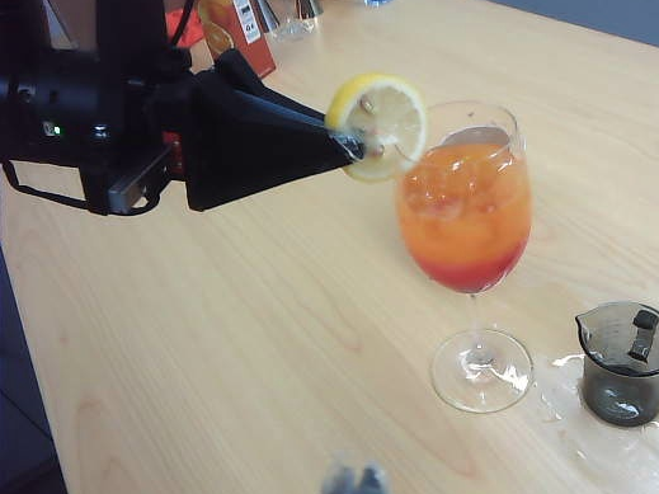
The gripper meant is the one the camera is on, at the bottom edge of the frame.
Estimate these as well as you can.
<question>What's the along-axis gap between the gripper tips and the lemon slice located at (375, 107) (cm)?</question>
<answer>21.4 cm.</answer>
